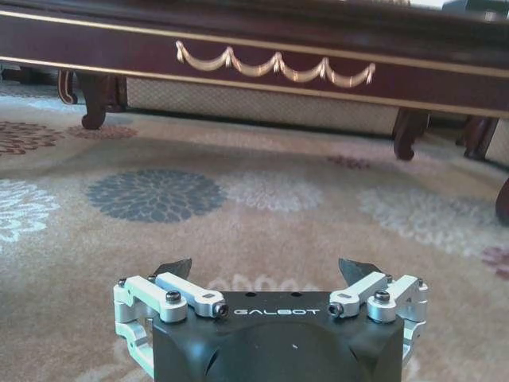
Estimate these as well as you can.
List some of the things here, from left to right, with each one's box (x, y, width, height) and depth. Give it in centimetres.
1. dark wooden coffee table: [0, 0, 509, 160], 70.4 cm
2. beige upholstered sofa: [126, 78, 272, 58], 181.8 cm

